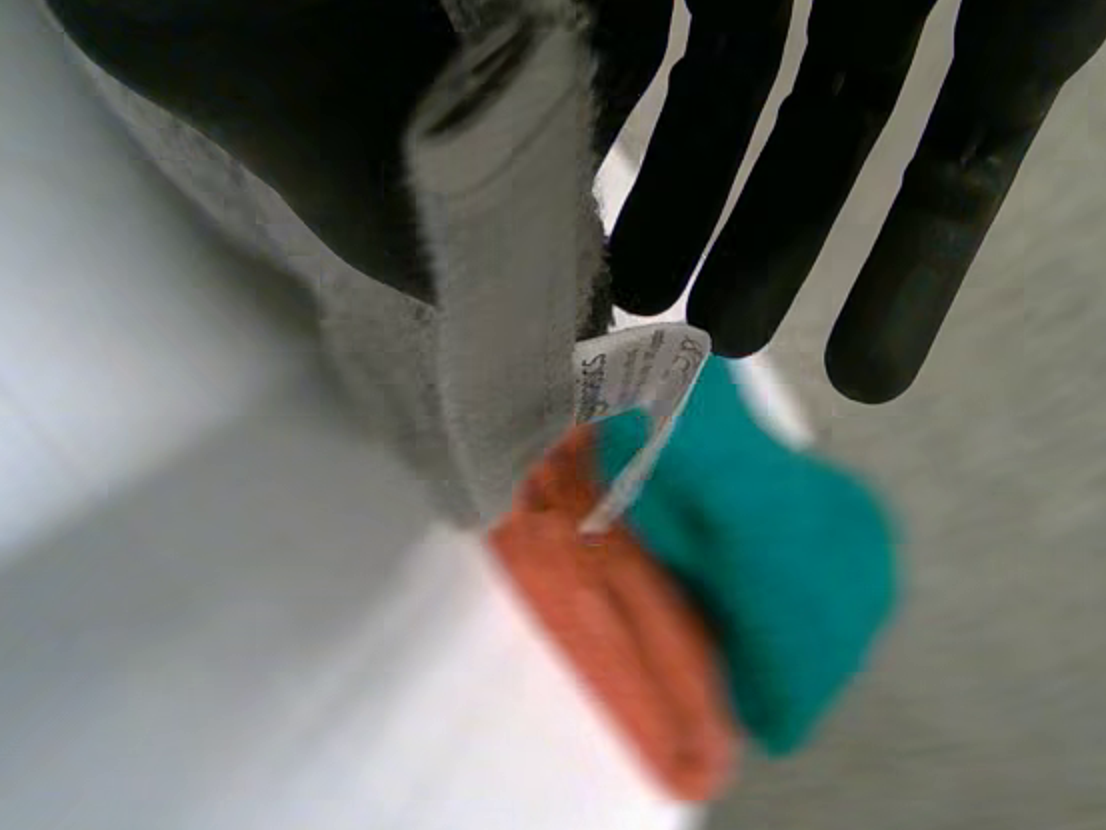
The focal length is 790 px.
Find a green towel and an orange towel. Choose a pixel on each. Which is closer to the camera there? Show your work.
Green towel: pixel (753, 549), depth ≈ 31.9 cm
Orange towel: pixel (633, 639), depth ≈ 35.5 cm
Depths: 31.9 < 35.5
Closer to the camera: green towel
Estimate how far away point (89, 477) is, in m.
0.240
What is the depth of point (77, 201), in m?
0.280
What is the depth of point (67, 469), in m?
0.236
